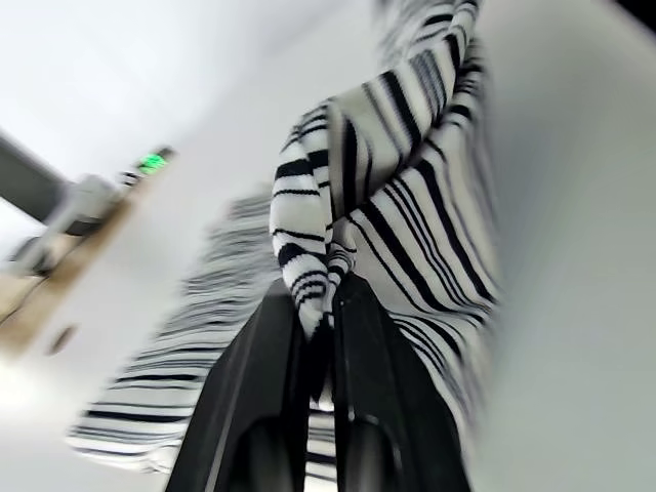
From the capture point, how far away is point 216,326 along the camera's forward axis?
212 millimetres

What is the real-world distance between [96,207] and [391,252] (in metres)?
0.78

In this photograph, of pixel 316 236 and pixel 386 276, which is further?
pixel 386 276

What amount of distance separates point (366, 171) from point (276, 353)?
0.245ft

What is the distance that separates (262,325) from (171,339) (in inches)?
7.75

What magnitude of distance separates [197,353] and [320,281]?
0.547 ft

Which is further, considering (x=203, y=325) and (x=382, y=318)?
(x=203, y=325)

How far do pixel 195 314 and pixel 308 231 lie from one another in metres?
0.19

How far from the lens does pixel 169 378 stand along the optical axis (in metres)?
0.21

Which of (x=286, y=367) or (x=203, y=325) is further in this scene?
(x=203, y=325)

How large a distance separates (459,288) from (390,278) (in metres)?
0.03

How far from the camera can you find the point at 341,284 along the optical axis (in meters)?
0.07

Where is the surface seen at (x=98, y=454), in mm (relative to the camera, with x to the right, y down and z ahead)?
(-150, 126, 201)

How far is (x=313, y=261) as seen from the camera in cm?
7.6

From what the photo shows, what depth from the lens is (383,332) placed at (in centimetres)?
6.5

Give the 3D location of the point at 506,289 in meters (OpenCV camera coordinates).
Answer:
(0.073, 0.011, 0.128)

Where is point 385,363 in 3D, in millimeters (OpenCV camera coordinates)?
(11, 20, 60)

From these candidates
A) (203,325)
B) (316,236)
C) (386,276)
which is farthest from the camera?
(203,325)

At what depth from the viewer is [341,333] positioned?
64 mm

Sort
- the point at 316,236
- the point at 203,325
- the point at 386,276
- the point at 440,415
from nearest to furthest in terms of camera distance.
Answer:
the point at 440,415 < the point at 316,236 < the point at 386,276 < the point at 203,325

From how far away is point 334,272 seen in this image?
77mm

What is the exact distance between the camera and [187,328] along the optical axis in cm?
22.9

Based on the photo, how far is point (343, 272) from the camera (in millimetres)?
79
